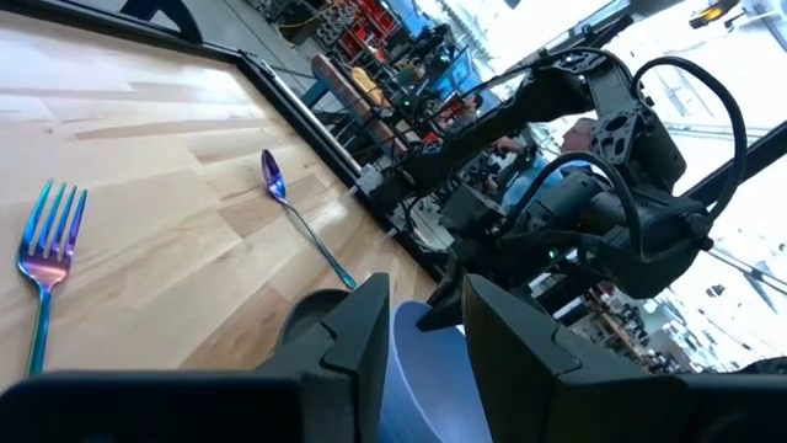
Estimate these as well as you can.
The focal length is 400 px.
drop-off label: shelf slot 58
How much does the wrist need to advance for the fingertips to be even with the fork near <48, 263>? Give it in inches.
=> 4.2
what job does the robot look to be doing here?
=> tidying or sorting tableware
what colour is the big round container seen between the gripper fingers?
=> light purplish blue
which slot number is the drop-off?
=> slot 58
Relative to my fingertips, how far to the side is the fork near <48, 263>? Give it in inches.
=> 8.3 to the left
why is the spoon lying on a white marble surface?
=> It isn't on marble, the spoon is lying on a light wooden tabletop.
